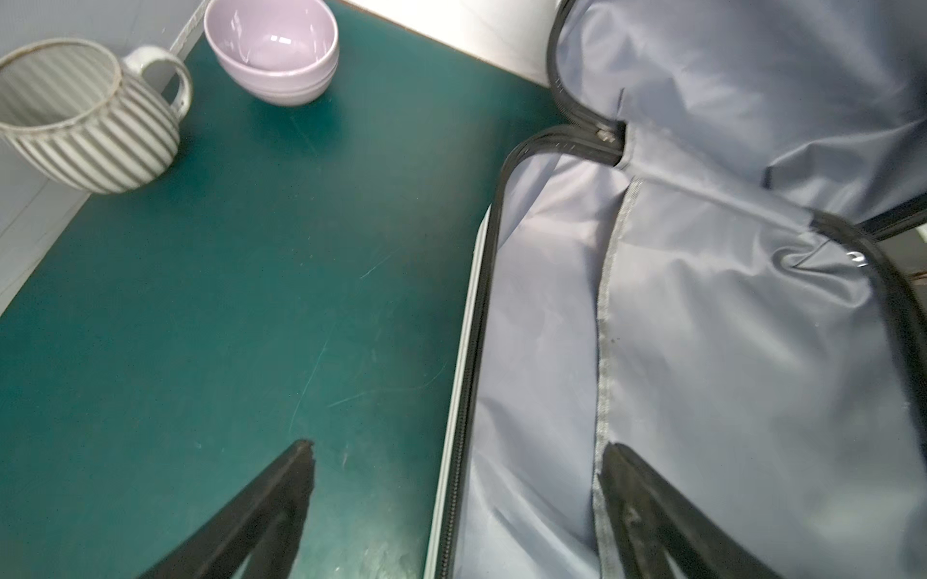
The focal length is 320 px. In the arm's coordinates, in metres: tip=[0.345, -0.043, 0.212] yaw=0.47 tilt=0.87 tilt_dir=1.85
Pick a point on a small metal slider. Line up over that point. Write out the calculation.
Small metal slider: at (605, 134)
Going straight down, the gripper lands at: (408, 437)
Gap right in the image ≈ 0.149 m
Gap up in the image ≈ 0.230 m
Image right, in the arm's axes = (cos(yaw), sin(yaw)) = (cos(0.47), sin(0.47)) = (0.892, 0.453)
Image up, in the arm's axes = (-sin(yaw), cos(yaw)) = (-0.453, 0.892)
Move = gap right * image right + gap up * image up = 0.149 * (0.892, 0.453) + 0.230 * (-0.453, 0.892) = (0.029, 0.273) m
Target = tip + move = (0.345, -0.043) + (0.029, 0.273) = (0.374, 0.230) m
Distance to move = sqrt(0.029^2 + 0.273^2) = 0.275 m
Lined up before moving (within 0.02 m)? 0.275 >= 0.02, so no
